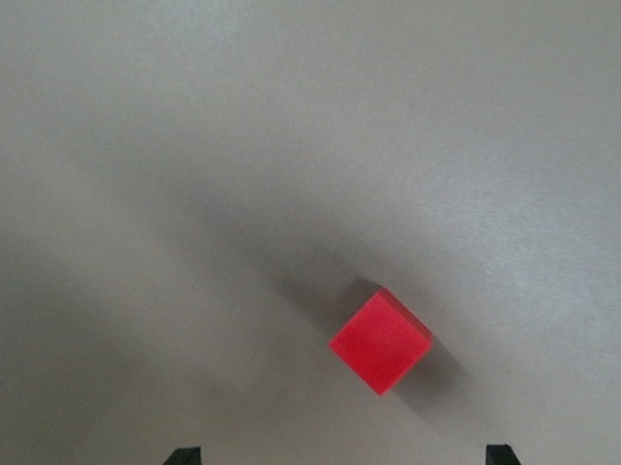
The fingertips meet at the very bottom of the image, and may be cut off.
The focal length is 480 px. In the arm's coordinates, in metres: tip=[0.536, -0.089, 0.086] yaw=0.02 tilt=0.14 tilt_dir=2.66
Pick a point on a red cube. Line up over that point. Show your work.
Red cube: at (382, 342)
Going straight down, the gripper lands at: (377, 379)
Gap right in the image: about 0.007 m
Gap up in the image: about 0.027 m
Image right, in the arm's axes = (cos(yaw), sin(yaw)) = (cos(0.02), sin(0.02)) = (1.000, 0.020)
Image up, in the arm's axes = (-sin(yaw), cos(yaw)) = (-0.020, 1.000)
Move = gap right * image right + gap up * image up = 0.007 * (1.000, 0.020) + 0.027 * (-0.020, 1.000) = (0.006, 0.027) m
New position = tip + move = (0.536, -0.089) + (0.006, 0.027) = (0.542, -0.062) m
Distance to move = sqrt(0.006^2 + 0.027^2) = 0.028 m
Lined up to begin with (within 0.02 m)? 0.028 >= 0.02, so no
